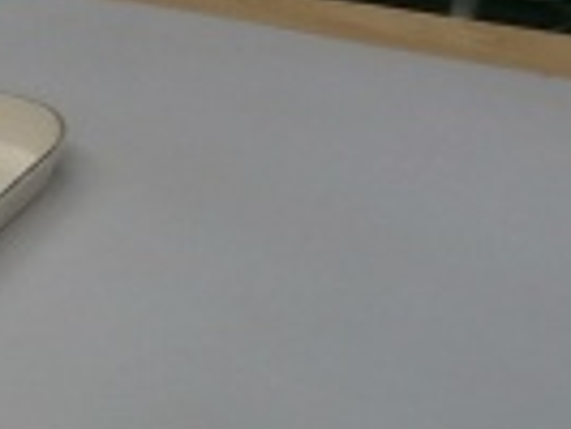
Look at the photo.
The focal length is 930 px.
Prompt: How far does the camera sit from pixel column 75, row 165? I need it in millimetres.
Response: Approx. 331 millimetres

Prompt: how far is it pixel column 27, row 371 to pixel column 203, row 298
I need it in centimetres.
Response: Approx. 5.8 centimetres

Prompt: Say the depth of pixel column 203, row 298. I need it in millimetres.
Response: Approx. 274 millimetres

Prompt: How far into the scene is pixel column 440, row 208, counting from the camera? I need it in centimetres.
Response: Approx. 32.5 centimetres

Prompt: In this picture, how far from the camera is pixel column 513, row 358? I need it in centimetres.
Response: Approx. 26.5 centimetres

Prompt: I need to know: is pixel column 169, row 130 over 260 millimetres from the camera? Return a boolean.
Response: True

